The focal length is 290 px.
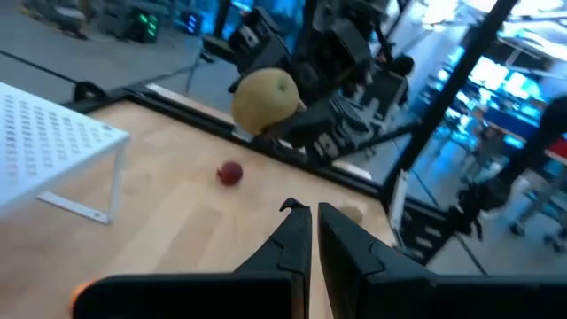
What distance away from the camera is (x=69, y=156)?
0.878 ft

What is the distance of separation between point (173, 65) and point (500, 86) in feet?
15.587

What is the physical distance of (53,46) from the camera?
302.2 centimetres

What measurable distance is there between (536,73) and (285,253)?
209.64 inches

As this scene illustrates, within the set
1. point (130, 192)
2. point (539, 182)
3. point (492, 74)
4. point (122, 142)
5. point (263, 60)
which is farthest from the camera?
point (492, 74)

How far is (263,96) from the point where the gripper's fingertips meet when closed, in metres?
0.141

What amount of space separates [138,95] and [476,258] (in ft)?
9.759

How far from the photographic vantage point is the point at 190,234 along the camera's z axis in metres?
0.428

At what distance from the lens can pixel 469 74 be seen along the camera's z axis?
636 millimetres

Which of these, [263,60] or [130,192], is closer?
[263,60]

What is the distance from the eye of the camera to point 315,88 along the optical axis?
30.3 cm

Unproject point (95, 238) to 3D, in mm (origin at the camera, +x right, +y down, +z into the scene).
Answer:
(-242, 97, 360)

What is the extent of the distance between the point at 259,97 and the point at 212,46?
3.524 feet

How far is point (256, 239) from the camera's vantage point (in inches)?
18.61

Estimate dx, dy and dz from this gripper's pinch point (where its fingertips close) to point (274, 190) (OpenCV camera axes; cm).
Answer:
(-3.5, 4.1, 51.7)

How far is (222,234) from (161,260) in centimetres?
10.5

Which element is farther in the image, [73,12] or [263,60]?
[73,12]

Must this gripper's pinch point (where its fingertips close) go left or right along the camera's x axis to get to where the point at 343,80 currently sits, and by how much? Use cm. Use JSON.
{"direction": "right", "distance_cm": 5.0}

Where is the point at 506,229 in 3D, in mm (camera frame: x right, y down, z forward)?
(2724, 822, 3502)

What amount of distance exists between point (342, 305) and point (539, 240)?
487.9cm

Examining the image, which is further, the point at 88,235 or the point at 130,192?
the point at 130,192

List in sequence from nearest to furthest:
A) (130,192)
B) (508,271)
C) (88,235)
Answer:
(88,235) < (130,192) < (508,271)

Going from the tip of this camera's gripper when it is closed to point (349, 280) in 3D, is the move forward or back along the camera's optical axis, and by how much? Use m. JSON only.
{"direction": "back", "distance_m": 0.041}

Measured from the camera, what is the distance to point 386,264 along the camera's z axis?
6.2 cm

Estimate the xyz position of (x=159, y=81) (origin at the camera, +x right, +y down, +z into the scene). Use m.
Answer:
(-1.460, -0.928, 3.291)

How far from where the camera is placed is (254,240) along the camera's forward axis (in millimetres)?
469

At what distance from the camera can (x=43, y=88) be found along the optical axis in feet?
7.445
